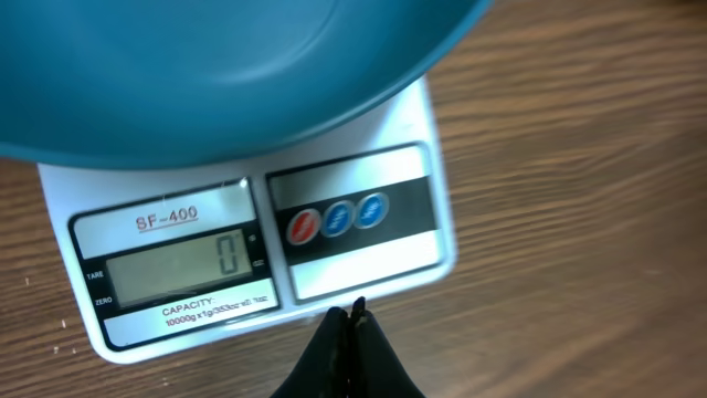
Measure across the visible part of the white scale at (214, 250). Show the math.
Physical size: about 15.1 cm
Edge pixels: (66, 268), (444, 184)
Size in the image = sqrt((444 - 66)^2 + (268 - 184)^2) = 387 px
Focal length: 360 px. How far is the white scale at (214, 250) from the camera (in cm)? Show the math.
Depth = focal length * physical size / size in the image = 360 * 15.1 / 387 = 14.0 cm
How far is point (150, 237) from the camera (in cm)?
13.6
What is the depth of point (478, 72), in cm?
18.0
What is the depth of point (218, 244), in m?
0.141
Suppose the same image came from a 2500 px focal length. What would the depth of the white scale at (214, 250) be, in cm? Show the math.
Depth = focal length * physical size / size in the image = 2500 * 15.1 / 387 = 97.5 cm
